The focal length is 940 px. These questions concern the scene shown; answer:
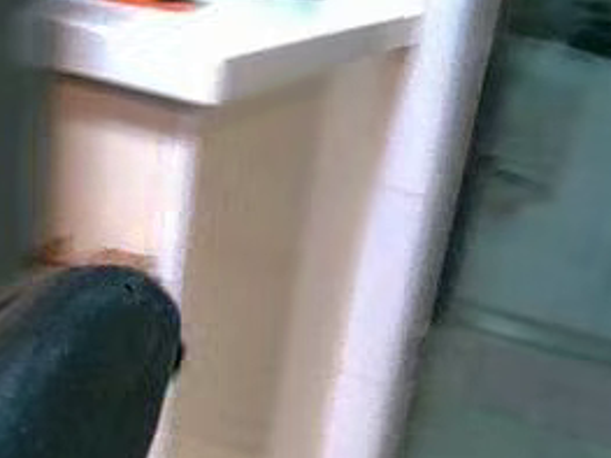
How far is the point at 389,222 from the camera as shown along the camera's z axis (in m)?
1.131

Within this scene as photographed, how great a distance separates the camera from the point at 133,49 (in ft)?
2.209

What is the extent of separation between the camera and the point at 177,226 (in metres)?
0.717

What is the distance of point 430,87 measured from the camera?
3.574 feet

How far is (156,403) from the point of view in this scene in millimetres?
99

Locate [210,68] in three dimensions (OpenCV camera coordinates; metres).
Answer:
(-0.063, -0.110, 0.665)

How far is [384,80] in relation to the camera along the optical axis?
104.6 centimetres

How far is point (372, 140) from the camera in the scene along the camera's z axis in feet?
3.539

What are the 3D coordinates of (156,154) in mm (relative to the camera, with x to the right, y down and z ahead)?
(-105, -53, 704)

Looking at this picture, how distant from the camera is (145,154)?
0.706m

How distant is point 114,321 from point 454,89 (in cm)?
105.0

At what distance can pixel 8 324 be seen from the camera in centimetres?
8.3

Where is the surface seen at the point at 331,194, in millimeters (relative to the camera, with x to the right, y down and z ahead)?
(29, -36, 999)
